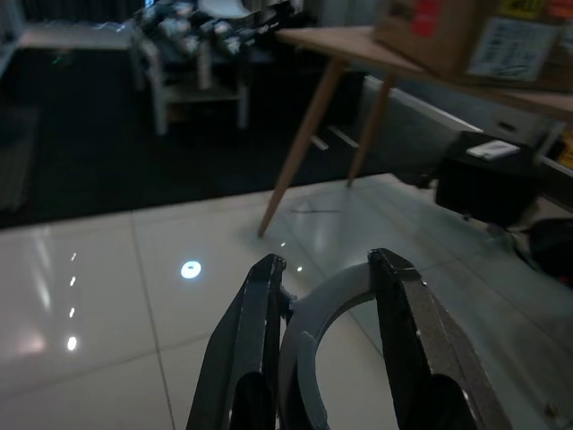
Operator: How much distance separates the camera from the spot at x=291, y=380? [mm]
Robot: 81
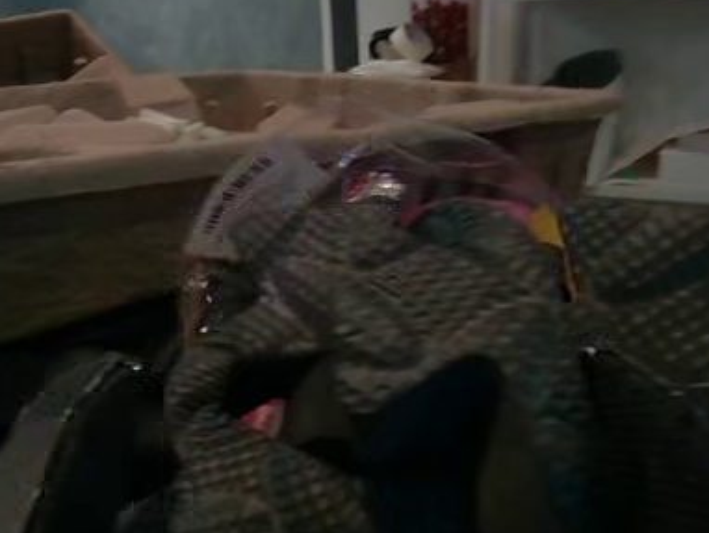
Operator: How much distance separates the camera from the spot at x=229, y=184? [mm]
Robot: 163
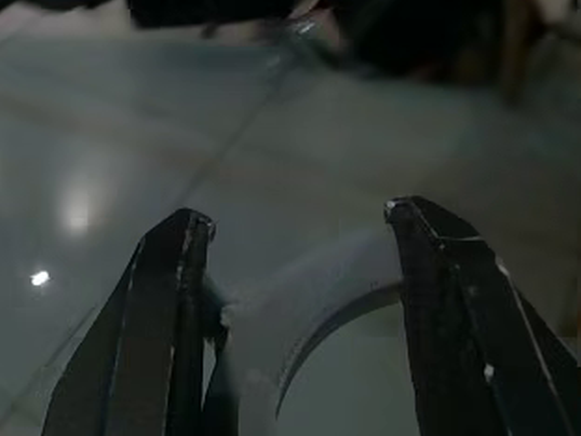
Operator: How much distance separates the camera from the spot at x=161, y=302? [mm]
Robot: 81
